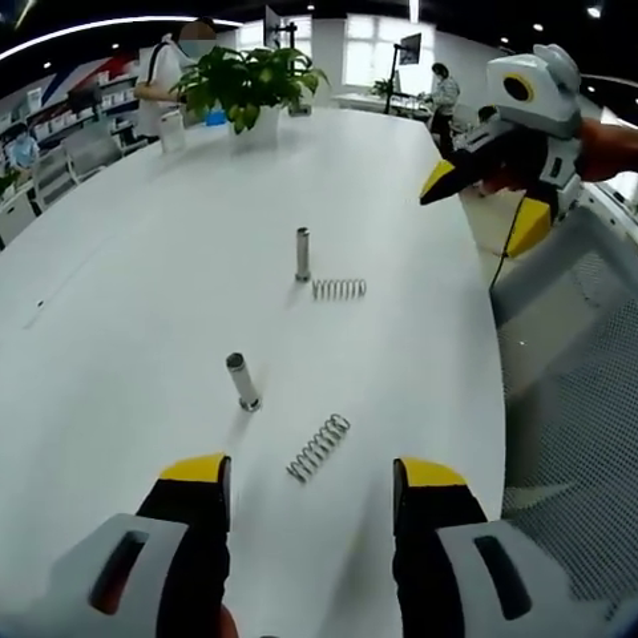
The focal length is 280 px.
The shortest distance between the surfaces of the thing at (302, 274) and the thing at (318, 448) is 144 mm.
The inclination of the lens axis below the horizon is 49°.
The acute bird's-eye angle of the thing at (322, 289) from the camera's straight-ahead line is 86°.
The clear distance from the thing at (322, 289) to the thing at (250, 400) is 118 mm.
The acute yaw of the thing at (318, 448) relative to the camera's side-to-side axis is 51°.
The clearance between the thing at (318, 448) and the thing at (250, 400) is 45 mm.
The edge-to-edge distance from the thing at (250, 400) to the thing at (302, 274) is 133 mm.
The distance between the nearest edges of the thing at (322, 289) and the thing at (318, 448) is 120 mm.
